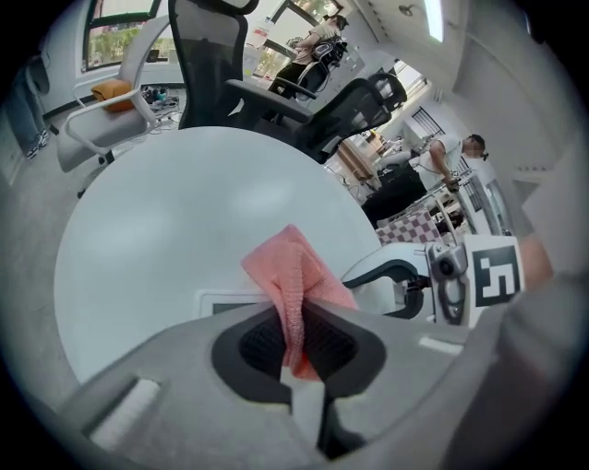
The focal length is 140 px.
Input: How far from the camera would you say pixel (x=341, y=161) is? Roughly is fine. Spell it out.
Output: Two hundred fifty-eight centimetres.
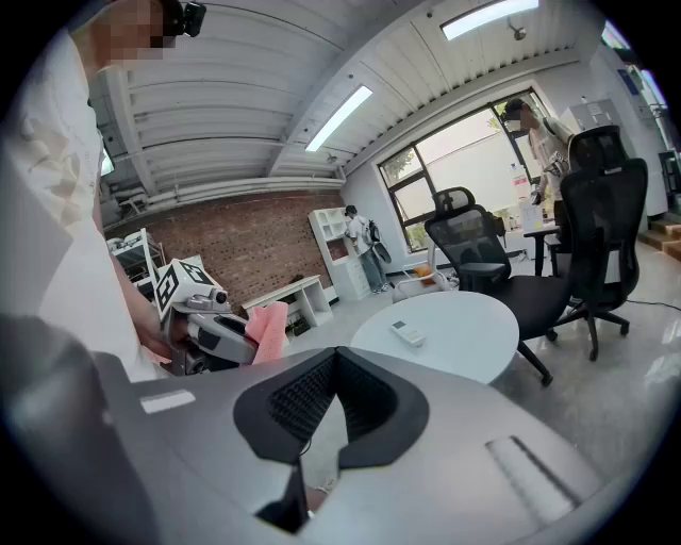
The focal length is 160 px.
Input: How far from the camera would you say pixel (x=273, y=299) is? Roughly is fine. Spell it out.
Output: Two hundred nine centimetres.
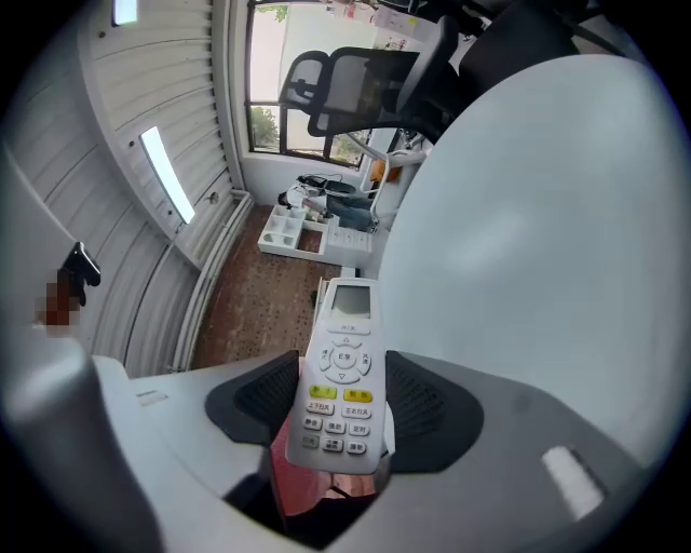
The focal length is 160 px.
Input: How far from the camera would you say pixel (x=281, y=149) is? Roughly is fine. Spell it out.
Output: Two hundred fifty-nine centimetres.
